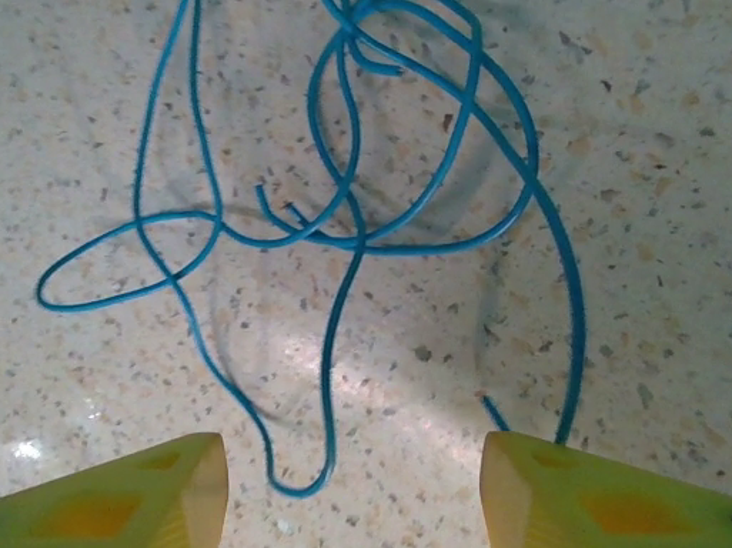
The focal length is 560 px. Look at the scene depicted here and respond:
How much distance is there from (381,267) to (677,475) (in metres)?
0.067

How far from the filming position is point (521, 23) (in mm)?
102

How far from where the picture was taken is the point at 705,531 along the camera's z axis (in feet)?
0.206

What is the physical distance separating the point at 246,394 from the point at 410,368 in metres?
0.047

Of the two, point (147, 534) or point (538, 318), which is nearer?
point (147, 534)

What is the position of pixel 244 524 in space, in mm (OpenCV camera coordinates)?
(-32, 66, 149)

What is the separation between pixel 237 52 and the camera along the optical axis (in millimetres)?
131

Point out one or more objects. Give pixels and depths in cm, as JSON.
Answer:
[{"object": "tabletop", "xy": [22, 448], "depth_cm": 19.2}]

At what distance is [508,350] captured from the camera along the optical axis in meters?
0.112

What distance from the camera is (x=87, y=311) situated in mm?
168

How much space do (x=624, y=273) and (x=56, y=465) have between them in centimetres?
18.2

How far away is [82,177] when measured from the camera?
0.530 ft

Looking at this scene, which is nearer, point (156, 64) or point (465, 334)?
point (465, 334)

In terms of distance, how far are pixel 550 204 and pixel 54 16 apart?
0.152m

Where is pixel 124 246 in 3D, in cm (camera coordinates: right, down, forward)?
(-6.9, -0.8, 15.7)

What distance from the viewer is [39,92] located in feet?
0.544

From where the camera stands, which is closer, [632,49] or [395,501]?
[632,49]

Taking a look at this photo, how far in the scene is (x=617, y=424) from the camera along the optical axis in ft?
0.343
